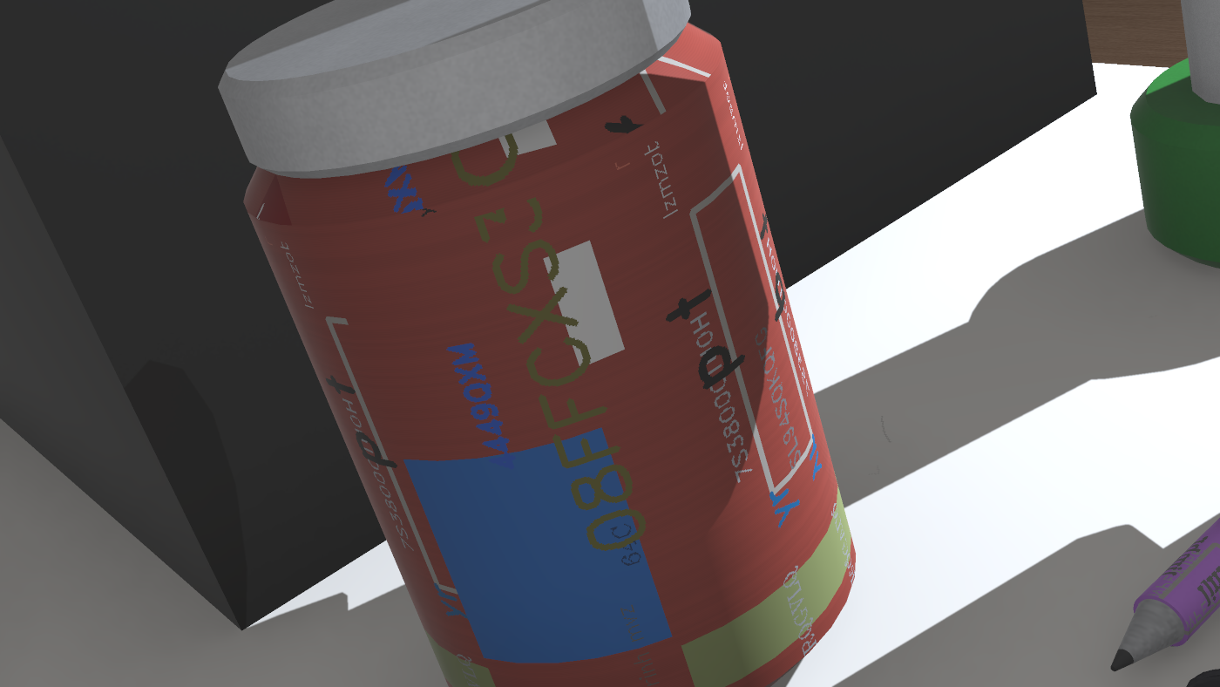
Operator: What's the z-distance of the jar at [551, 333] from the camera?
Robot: 20.8 centimeters.
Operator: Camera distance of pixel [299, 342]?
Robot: 31.1 centimeters.
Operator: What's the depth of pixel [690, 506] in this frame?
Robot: 22.4 centimeters.
